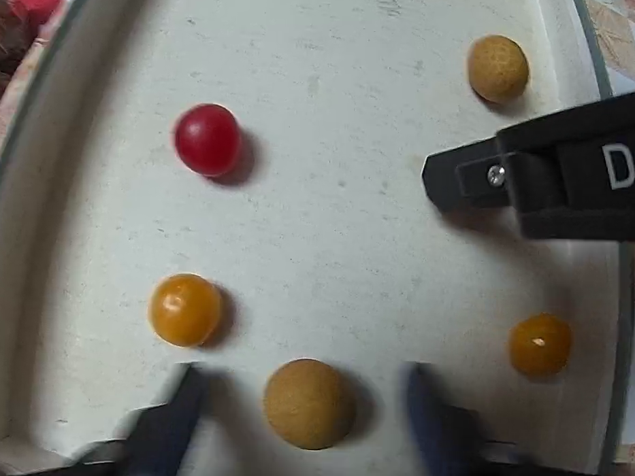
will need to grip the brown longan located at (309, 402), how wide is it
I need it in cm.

The brown longan located at (309, 402) has a width of 2.4 cm.

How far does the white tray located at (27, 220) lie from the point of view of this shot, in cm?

Relative to the camera, the white tray located at (27, 220) sits at a depth of 12.2 cm.

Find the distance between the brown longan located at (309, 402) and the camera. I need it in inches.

The brown longan located at (309, 402) lies at roughly 4.2 in from the camera.

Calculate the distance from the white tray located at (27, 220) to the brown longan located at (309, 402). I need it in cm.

As the crow flies, the white tray located at (27, 220) to the brown longan located at (309, 402) is 11.1 cm.

